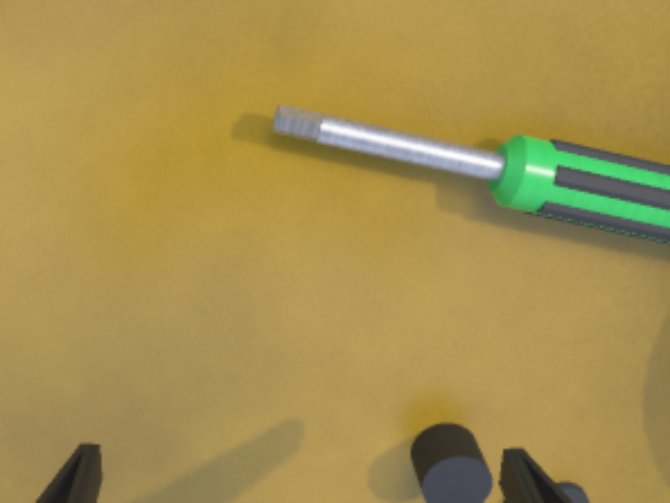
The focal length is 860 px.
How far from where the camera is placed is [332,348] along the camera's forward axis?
22.4cm

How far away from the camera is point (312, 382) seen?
0.228 meters

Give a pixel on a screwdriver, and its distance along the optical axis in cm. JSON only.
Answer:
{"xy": [592, 188], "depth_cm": 19.5}

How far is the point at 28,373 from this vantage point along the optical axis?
0.710 feet

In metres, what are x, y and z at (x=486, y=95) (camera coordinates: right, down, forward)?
(0.035, -0.036, 0.201)

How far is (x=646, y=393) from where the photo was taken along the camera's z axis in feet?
0.794

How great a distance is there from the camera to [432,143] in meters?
0.193

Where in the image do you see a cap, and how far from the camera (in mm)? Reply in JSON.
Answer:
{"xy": [450, 468], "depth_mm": 226}

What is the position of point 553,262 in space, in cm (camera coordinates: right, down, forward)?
(5.4, 0.3, 22.2)

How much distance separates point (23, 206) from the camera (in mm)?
198

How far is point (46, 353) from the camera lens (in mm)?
215

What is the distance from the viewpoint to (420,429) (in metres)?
0.238
